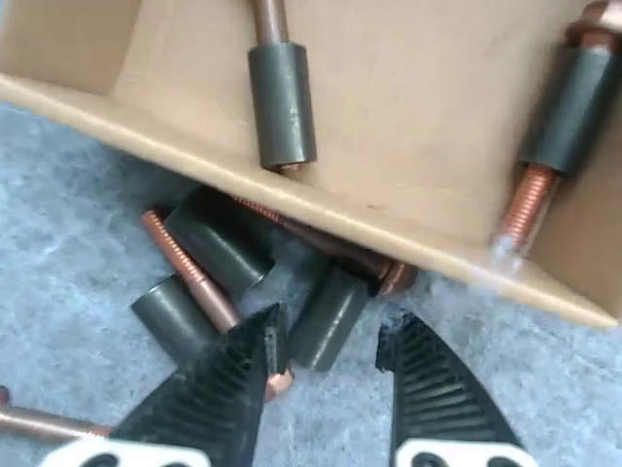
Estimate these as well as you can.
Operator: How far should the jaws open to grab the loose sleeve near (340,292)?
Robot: 17 mm
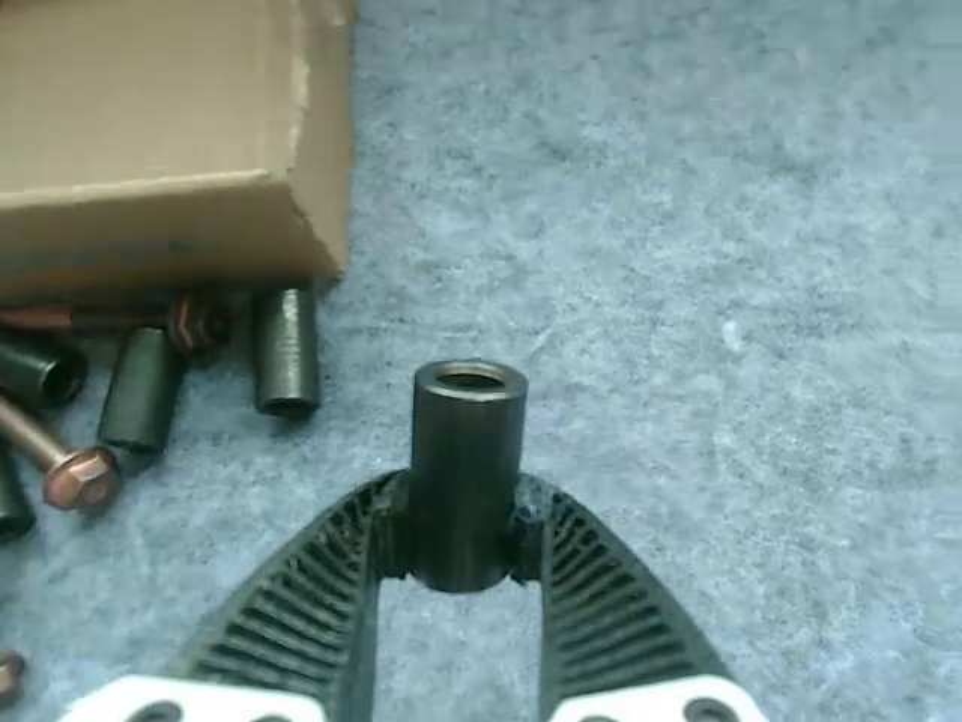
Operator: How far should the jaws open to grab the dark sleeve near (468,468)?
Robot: 17 mm
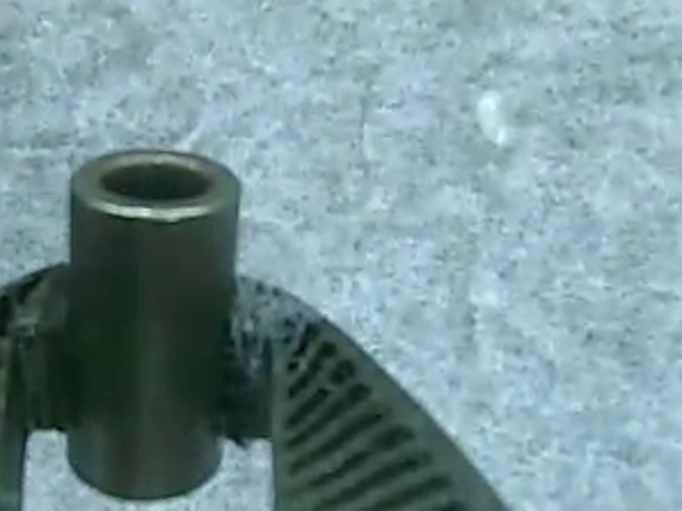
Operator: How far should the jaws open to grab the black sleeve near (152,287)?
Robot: 17 mm
